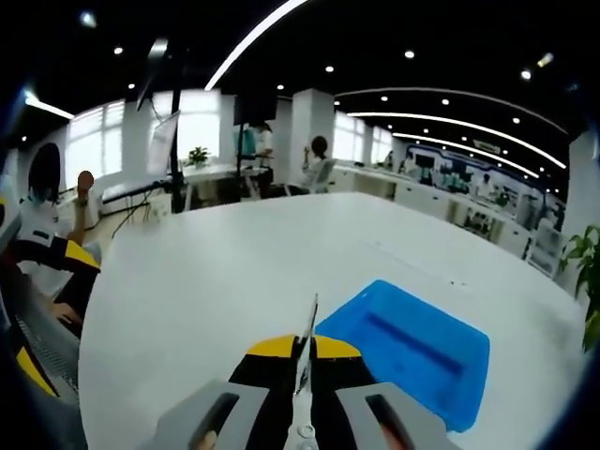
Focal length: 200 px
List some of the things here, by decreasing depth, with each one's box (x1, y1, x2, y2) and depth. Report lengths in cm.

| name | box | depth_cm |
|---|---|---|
| computer monitor | [415, 155, 435, 169] | 441.8 |
| computer monitor | [452, 159, 467, 174] | 371.2 |
| green potted plant | [187, 146, 209, 168] | 261.8 |
| office chair | [284, 158, 337, 196] | 216.5 |
| white desk | [333, 165, 532, 258] | 197.3 |
| white desk | [183, 164, 262, 211] | 176.0 |
| computer monitor | [233, 86, 278, 126] | 146.5 |
| computer monitor | [146, 111, 180, 175] | 54.8 |
| blue plastic tray | [316, 280, 489, 432] | 16.4 |

